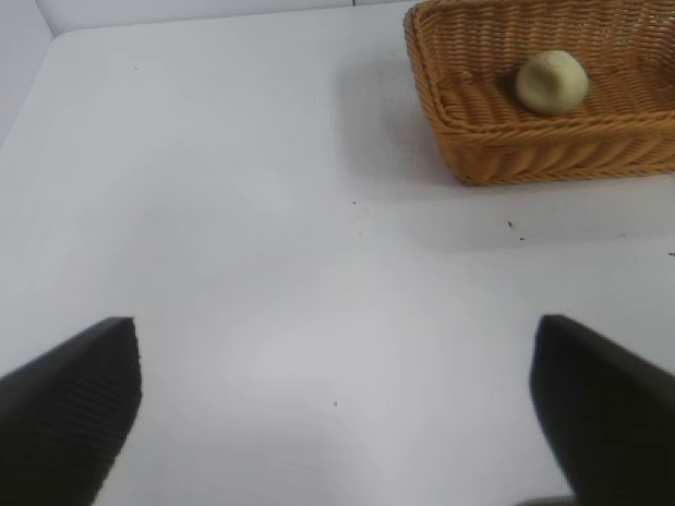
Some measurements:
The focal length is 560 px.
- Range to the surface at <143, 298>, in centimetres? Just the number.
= 39.1
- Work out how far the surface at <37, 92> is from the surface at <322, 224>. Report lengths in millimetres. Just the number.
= 324
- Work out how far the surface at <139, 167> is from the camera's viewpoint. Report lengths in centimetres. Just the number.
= 47.1
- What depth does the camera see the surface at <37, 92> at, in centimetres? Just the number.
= 54.0
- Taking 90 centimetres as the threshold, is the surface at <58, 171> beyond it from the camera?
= Nope
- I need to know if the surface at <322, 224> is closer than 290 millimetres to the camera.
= Nope
